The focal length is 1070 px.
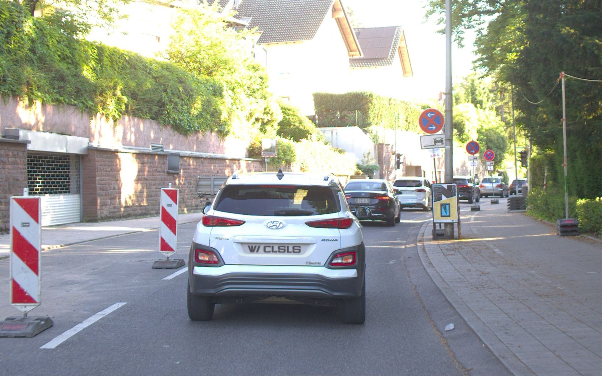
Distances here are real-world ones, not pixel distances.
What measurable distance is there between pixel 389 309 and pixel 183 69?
33050mm

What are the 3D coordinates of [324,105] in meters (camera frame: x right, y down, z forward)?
(1.86, -5.75, 78.77)

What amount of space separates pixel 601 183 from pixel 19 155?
14.5 m

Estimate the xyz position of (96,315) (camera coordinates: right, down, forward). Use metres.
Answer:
(-2.23, 1.44, 11.80)

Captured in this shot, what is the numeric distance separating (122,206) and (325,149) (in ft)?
104

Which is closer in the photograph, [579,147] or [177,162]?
[579,147]

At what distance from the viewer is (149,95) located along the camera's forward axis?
3941 cm

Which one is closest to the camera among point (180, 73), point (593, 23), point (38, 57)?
point (593, 23)

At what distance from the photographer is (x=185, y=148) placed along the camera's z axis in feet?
145

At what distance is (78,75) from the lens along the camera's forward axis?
107ft

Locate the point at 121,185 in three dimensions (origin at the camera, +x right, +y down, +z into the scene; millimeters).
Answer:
(-5730, 32, 34743)

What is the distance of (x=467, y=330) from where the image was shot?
35.0 feet

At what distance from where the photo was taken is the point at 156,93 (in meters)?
40.1

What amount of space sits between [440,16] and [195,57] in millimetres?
12367

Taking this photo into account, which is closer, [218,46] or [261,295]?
[261,295]

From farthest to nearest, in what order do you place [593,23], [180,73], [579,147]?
[180,73]
[579,147]
[593,23]

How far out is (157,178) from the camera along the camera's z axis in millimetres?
38468

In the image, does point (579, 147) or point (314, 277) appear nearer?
point (314, 277)

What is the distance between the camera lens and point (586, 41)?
22.8 m

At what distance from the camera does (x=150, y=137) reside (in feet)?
130

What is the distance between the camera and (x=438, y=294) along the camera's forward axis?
45.8 feet

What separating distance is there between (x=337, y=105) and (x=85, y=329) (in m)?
68.1

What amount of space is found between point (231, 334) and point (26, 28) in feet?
69.3
